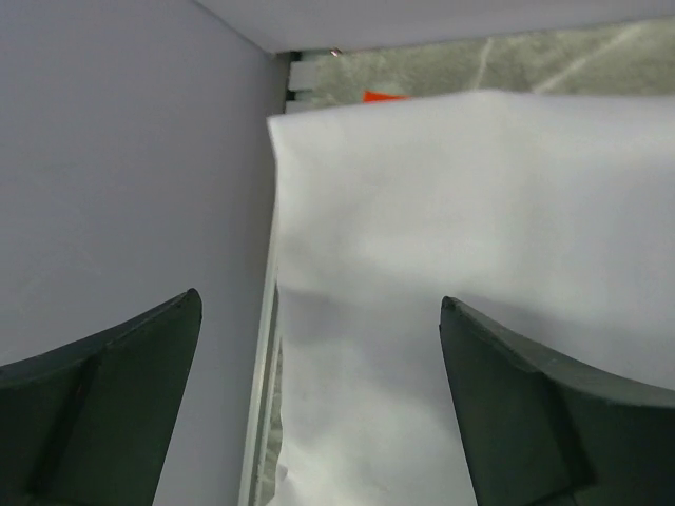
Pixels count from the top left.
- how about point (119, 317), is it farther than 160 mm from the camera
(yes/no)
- yes
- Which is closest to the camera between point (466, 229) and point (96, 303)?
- point (466, 229)
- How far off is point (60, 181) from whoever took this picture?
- 211 mm
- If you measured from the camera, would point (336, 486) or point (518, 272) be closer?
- point (518, 272)
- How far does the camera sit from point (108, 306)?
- 242 mm
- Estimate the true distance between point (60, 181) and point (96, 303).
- 70 mm
